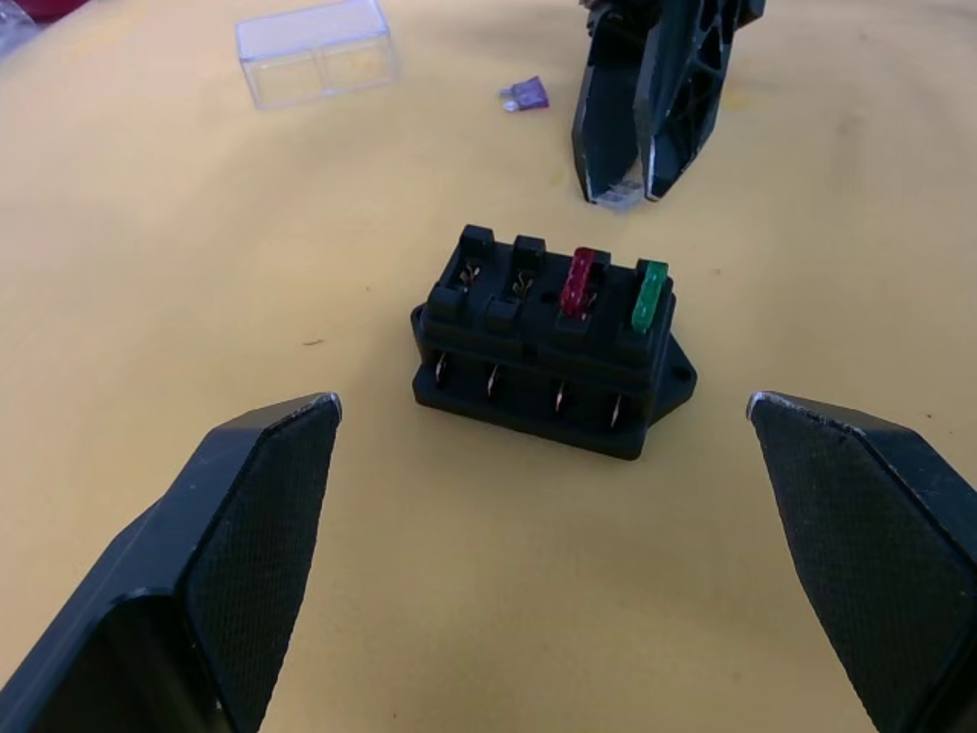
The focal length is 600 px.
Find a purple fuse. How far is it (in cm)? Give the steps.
Location: (522, 95)
Endpoints: (503, 101), (546, 91)
Size in the image = √((546 - 503)² + (101 - 91)²) = 44 px
Real size ≈ 1.9 cm
Depth = focal length × real size / size in the image = 600 × 1.9 / 44 = 25.9 cm
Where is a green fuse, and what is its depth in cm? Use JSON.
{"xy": [652, 295], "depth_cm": 14.1}
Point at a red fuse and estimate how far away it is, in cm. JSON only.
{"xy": [580, 281], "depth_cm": 14.4}
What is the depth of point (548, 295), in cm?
15.6
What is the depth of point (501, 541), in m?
0.152
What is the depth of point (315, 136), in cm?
25.4
